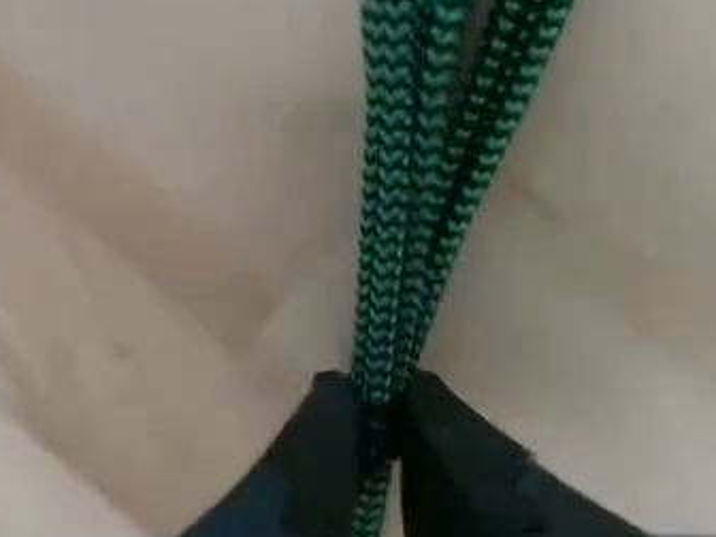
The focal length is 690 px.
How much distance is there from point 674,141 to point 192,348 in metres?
0.082

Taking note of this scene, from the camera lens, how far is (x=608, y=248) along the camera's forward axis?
0.102 m

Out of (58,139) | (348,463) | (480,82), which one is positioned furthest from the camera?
(58,139)

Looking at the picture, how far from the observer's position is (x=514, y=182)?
4.02 inches

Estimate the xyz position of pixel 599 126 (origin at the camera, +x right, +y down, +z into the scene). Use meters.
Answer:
(0.033, -0.020, 0.098)

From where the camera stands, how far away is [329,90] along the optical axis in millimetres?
105

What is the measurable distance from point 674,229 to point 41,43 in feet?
0.339

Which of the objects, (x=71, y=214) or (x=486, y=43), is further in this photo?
(x=71, y=214)

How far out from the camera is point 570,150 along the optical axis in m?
0.100

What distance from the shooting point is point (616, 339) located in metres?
0.104

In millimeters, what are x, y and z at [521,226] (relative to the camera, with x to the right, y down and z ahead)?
(24, -6, 103)

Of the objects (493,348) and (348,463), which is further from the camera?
(493,348)

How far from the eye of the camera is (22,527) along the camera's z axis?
0.141m

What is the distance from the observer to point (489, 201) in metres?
0.104

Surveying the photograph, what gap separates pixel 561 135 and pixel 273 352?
5.7cm

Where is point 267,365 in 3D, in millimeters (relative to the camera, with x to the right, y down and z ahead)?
(-16, 17, 118)

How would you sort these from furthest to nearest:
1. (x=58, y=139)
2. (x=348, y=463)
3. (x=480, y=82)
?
(x=58, y=139) → (x=480, y=82) → (x=348, y=463)

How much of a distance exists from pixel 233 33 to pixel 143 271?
0.142ft

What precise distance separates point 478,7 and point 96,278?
0.255 feet

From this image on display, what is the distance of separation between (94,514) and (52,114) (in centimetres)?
7.9

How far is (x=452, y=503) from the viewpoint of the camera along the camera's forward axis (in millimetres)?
75

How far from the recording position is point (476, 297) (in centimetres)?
10.7

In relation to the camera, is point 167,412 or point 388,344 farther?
point 167,412
